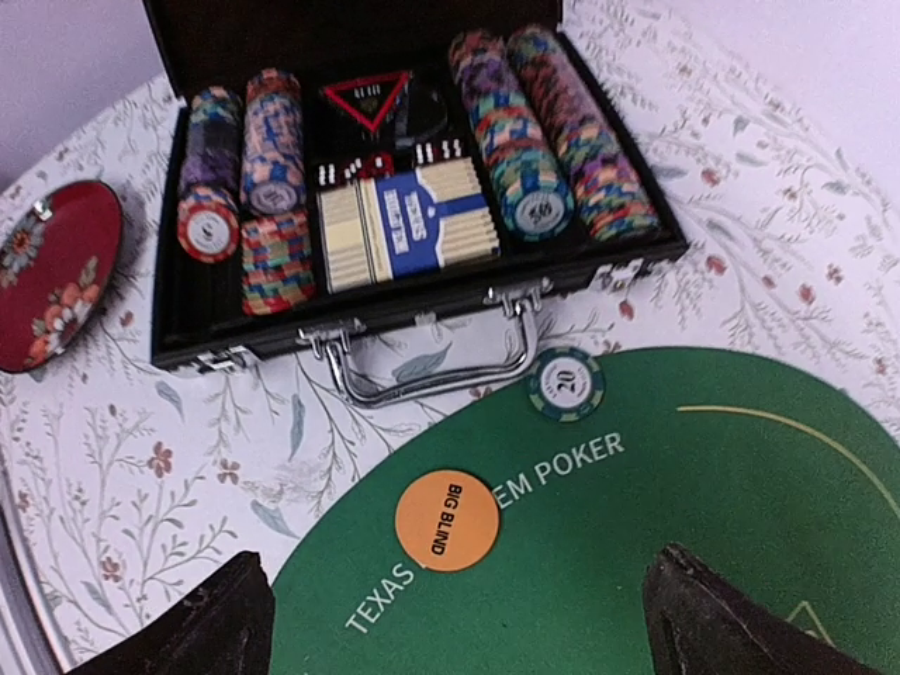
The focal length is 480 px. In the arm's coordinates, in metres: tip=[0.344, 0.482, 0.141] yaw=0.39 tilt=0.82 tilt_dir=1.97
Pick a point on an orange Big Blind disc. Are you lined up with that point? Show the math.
Orange Big Blind disc: at (446, 521)
Where the gripper would land, going straight down: (461, 547)
Offset right in the picture ~ -0.007 m
Offset up in the picture ~ 0.014 m
Picture right, in the arm's axes = (cos(yaw), sin(yaw)) = (cos(0.39), sin(0.39)) = (0.925, 0.380)
Picture up, in the arm's axes = (-sin(yaw), cos(yaw)) = (-0.380, 0.925)
Move = offset right * picture right + offset up * picture up = -0.007 * (0.925, 0.380) + 0.014 * (-0.380, 0.925) = (-0.012, 0.010) m
Goal = tip + move = (0.344, 0.482) + (-0.012, 0.010) = (0.332, 0.492) m
Distance to move = sqrt((-0.012)**2 + 0.010**2) = 0.016 m
Lined up (within 0.02 m)? 0.016 < 0.02, so yes
